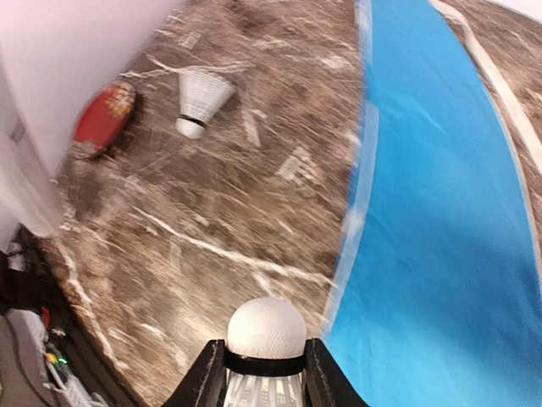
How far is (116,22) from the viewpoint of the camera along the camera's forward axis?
45.9 centimetres

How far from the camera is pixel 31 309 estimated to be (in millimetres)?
325

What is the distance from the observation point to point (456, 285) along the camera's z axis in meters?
0.192

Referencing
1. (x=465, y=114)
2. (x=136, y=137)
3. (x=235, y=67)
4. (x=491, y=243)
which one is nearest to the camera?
(x=491, y=243)

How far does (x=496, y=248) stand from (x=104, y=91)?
0.609m

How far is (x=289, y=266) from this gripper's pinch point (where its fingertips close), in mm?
170

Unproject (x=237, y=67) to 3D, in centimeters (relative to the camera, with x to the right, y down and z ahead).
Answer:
(-3.5, -18.8, 37.0)

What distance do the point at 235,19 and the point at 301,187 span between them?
0.329 m

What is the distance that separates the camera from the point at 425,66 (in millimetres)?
237

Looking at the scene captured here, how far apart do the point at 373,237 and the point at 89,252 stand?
0.366 meters

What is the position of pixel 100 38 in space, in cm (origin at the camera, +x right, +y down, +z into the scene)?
(-32.3, -32.8, 45.0)

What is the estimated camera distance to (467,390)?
0.160m

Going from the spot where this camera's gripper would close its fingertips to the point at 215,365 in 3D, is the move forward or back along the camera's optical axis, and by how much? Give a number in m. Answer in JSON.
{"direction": "back", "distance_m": 0.018}

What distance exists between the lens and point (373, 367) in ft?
0.643

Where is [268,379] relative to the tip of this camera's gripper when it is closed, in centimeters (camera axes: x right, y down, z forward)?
(0.1, 0.2, -1.5)

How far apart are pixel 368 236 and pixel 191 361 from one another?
211mm

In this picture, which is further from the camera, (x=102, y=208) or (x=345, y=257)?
(x=102, y=208)

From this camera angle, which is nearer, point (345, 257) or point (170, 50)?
point (345, 257)

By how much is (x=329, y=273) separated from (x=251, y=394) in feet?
0.592

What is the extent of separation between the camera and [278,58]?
13.76 inches

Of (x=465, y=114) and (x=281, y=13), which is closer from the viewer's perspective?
(x=465, y=114)

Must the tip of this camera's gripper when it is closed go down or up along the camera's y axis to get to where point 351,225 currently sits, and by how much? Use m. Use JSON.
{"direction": "up", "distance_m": 0.033}

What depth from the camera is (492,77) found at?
240mm

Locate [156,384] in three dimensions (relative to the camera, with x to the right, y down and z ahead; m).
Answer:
(-0.119, 0.200, 0.265)

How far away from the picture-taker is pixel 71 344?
321mm

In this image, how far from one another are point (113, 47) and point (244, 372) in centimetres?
62.4

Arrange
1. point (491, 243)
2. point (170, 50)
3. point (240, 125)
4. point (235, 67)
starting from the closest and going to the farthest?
1. point (491, 243)
2. point (240, 125)
3. point (235, 67)
4. point (170, 50)
